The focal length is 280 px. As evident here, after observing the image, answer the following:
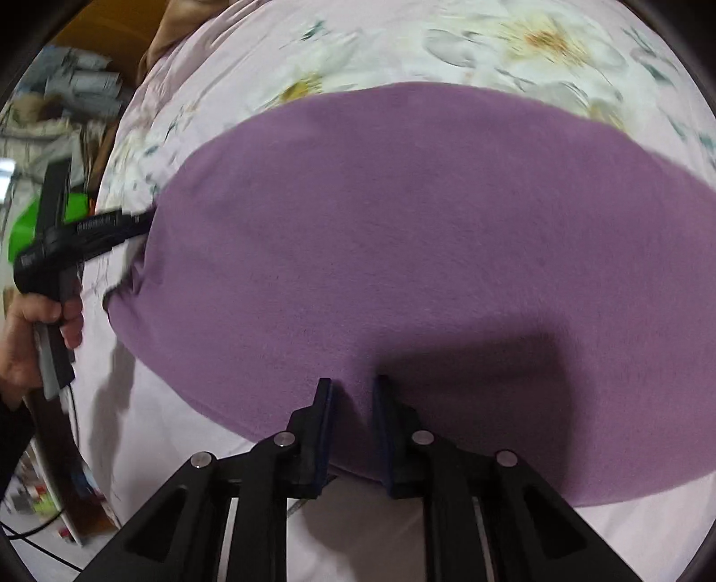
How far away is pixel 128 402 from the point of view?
203 mm

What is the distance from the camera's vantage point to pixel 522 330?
98 millimetres

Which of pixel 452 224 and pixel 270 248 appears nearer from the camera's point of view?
pixel 452 224

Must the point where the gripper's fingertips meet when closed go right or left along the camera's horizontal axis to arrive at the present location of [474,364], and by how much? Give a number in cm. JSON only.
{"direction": "right", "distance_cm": 4.7}

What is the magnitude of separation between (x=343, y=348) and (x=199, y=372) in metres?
0.10

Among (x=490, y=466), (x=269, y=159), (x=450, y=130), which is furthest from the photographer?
(x=269, y=159)

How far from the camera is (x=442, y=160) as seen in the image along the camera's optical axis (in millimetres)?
116

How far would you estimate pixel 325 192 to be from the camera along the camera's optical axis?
137 mm

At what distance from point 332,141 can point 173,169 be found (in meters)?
0.24

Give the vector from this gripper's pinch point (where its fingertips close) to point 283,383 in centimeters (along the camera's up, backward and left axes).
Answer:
(0.0, -0.1, 3.7)

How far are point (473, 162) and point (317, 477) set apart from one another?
14.4 cm

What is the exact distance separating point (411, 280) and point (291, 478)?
0.09m

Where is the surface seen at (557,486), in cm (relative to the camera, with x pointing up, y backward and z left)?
(-8.1, -8.0, -9.2)

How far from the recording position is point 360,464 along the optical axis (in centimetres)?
11.1

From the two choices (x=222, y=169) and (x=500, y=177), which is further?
(x=222, y=169)

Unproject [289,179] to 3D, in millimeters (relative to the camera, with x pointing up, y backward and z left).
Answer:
(77, -145, 40)

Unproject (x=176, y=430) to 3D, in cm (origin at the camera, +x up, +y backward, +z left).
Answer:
(-9.4, -16.6, 14.1)

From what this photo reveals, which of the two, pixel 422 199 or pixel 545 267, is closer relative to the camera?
pixel 545 267

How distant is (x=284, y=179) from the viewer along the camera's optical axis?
0.480ft

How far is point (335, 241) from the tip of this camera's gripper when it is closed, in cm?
7.2

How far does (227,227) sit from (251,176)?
0.04m

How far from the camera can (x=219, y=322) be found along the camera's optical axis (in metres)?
0.15

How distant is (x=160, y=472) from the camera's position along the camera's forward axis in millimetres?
167

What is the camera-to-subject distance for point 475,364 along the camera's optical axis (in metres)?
0.10

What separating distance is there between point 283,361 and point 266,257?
58 mm

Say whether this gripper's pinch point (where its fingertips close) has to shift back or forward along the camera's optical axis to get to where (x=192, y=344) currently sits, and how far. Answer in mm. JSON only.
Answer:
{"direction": "forward", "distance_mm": 28}

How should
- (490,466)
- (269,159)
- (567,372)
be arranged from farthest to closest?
(269,159) > (567,372) > (490,466)
